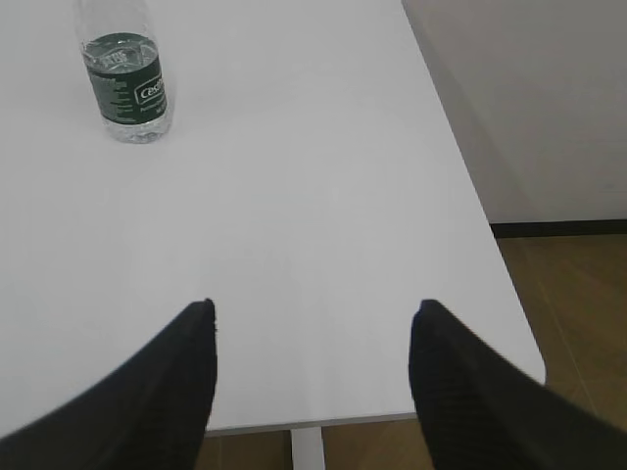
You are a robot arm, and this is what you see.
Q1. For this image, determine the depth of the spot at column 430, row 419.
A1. ~10.3 centimeters.

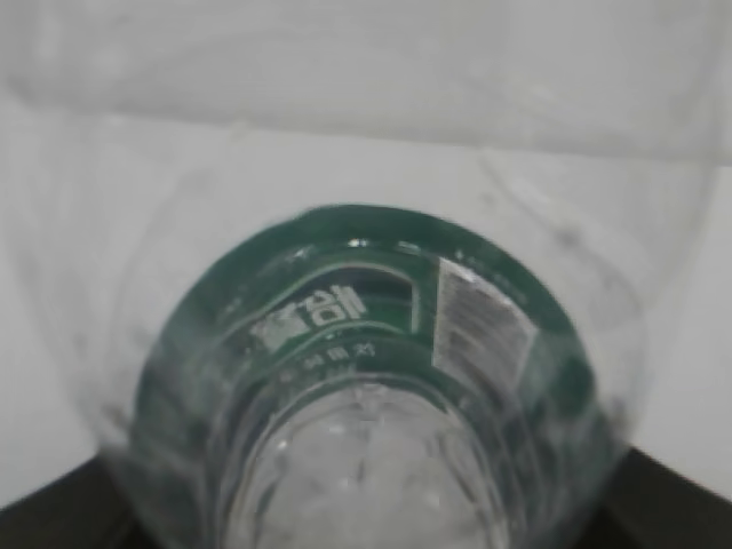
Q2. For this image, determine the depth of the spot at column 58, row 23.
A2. ~37.0 centimeters.

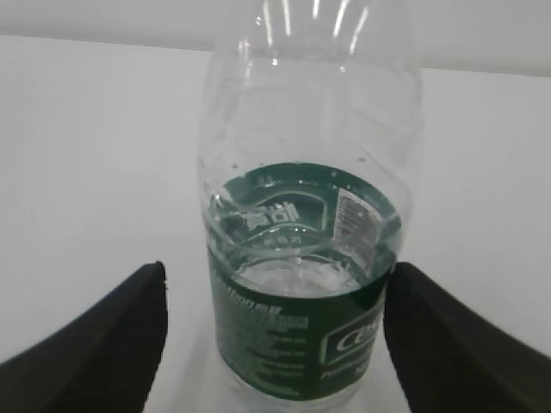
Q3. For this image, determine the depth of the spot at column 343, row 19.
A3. ~39.8 centimeters.

